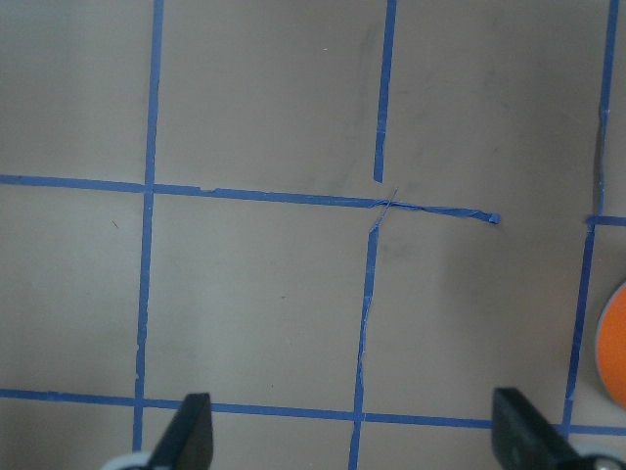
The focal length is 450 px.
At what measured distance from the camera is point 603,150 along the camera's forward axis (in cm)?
48.9

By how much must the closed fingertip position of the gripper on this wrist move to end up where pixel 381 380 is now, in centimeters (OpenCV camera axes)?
(6.3, 10.3, 34.7)

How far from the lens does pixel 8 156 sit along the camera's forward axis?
0.481 metres

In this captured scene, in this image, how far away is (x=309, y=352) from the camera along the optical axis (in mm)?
504

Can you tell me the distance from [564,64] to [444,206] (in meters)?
0.196

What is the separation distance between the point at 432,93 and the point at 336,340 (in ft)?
0.936

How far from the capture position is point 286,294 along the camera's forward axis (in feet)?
1.633

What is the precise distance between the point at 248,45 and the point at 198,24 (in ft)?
0.186

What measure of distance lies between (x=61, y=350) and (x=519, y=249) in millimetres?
516

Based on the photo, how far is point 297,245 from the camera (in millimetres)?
493

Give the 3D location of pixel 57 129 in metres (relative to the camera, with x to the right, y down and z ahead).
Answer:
(-0.272, -0.113, 0.480)

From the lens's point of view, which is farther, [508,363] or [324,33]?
[508,363]

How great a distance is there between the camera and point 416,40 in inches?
18.76

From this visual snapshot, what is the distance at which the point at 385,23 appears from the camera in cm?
47.5

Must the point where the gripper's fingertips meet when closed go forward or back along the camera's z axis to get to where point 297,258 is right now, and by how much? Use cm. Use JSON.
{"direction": "forward", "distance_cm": 33.4}

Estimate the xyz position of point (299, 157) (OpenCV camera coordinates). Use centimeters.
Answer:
(-1.5, -8.5, 48.5)

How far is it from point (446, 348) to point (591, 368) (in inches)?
6.57

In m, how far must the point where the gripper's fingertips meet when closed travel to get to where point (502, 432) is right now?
0.050

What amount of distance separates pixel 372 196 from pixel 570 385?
311 mm

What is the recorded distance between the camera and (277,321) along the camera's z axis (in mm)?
500

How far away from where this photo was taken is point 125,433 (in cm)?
50.9

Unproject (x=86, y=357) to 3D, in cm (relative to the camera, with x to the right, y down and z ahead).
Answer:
(-25.1, 13.4, 50.1)

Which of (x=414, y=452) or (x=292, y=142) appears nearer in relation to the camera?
(x=292, y=142)

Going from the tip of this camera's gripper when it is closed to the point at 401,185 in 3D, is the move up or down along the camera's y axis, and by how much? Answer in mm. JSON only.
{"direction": "up", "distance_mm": 113}
